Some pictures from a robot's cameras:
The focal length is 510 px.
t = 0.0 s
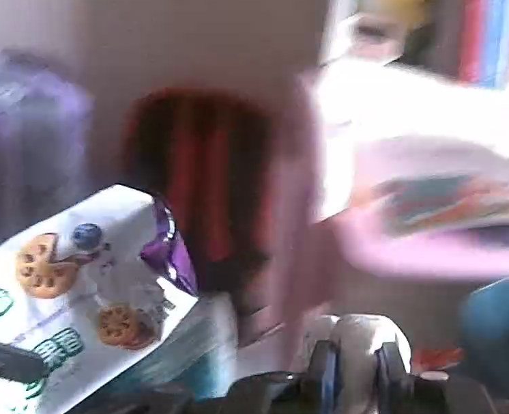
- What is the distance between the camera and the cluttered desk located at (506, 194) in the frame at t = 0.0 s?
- 0.42 m
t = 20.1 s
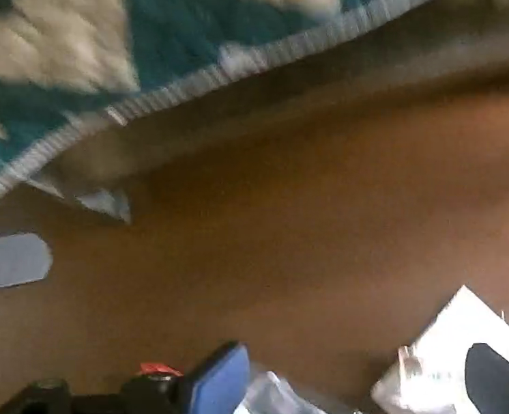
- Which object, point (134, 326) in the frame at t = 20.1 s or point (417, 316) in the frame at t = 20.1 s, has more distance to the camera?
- point (134, 326) in the frame at t = 20.1 s
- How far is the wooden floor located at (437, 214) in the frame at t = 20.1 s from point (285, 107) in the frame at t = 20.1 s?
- 0.17 m
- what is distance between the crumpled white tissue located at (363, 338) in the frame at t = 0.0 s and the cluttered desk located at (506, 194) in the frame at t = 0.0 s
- 0.37 m
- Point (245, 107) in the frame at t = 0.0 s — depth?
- 0.83 m
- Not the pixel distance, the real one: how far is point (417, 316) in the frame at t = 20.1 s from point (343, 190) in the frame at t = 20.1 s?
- 0.14 m
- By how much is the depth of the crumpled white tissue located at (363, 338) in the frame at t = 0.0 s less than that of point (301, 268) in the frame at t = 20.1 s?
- 0.37 m
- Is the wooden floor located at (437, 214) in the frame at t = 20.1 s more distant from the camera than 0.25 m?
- yes
